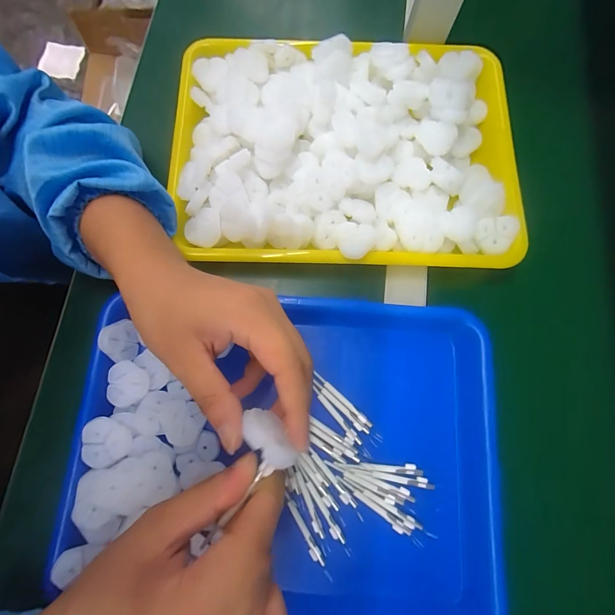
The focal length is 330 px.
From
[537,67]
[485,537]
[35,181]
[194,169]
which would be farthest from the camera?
[537,67]

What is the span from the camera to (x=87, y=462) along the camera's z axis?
0.801ft

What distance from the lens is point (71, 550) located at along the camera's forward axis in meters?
0.23

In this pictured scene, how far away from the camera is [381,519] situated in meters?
0.27

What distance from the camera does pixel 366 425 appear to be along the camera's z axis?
282mm

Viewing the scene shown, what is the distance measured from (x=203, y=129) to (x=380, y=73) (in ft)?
0.60

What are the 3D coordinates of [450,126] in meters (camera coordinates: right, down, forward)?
(0.137, -0.174, 0.325)

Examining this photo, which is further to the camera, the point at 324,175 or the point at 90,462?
the point at 324,175

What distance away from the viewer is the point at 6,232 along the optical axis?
24.7cm

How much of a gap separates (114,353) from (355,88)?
331 millimetres

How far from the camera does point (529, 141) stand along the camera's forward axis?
814 millimetres

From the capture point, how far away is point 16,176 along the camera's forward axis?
0.25 metres

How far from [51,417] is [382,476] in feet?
1.04

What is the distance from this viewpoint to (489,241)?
0.32 meters

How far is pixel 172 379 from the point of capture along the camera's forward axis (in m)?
0.28

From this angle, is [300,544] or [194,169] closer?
[300,544]

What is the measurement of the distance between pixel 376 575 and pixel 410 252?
0.27 meters

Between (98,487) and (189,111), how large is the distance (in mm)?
346

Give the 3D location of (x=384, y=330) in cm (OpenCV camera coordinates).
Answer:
(7.1, 2.1, 30.7)

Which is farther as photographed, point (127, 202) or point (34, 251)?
point (34, 251)

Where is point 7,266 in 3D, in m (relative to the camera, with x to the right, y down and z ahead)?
(-0.237, -0.033, 0.251)

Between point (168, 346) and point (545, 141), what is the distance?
3.174ft

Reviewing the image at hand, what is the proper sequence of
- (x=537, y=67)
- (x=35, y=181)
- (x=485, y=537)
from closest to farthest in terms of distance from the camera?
1. (x=35, y=181)
2. (x=485, y=537)
3. (x=537, y=67)
